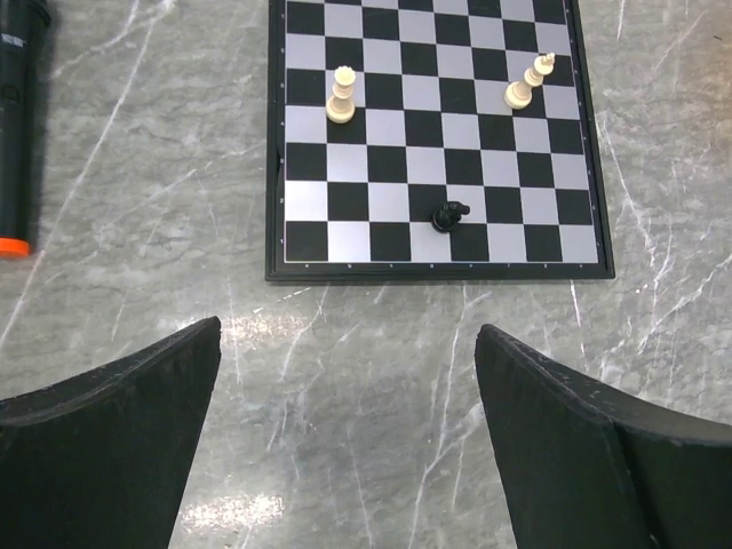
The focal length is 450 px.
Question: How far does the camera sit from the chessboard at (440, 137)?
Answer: Around 41 centimeters

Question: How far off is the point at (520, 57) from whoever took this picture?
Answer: Around 44 centimeters

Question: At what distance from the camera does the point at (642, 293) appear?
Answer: Around 44 centimeters

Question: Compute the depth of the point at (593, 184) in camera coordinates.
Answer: Around 43 centimeters

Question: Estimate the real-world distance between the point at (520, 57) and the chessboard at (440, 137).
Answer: Around 13 centimeters

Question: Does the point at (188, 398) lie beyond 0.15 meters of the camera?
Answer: No

